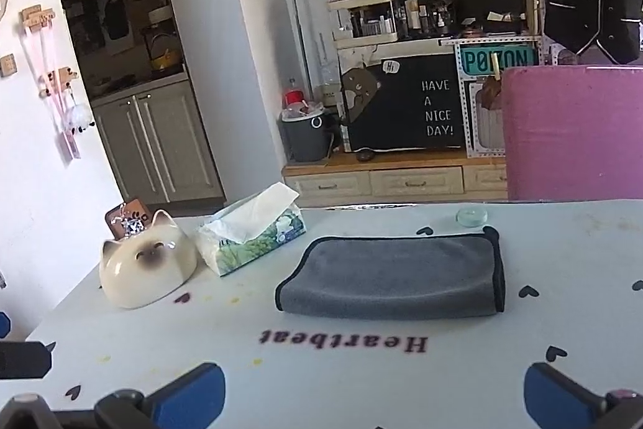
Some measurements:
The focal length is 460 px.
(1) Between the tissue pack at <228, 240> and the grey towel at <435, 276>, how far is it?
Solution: Roughly 13.0 inches in a straight line.
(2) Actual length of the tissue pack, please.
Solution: Estimated 7.0 inches.
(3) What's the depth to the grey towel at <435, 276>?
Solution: Maybe 24.8 inches.
